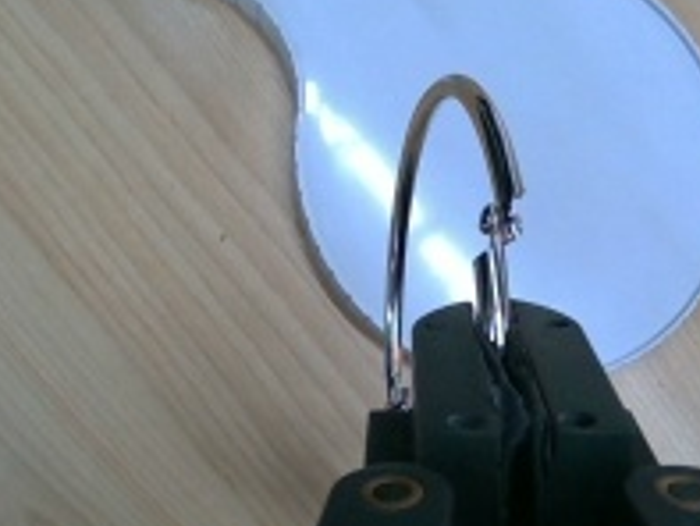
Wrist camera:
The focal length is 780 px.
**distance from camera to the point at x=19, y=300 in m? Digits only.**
0.276

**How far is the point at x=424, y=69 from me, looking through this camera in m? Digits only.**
0.289

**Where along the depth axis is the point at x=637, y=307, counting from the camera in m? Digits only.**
0.278

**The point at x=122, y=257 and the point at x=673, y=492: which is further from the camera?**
point at x=122, y=257

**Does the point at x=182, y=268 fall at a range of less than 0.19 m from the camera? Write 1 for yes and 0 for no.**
0

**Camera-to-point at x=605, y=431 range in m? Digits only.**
0.078

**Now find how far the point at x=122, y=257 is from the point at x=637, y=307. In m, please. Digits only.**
0.187

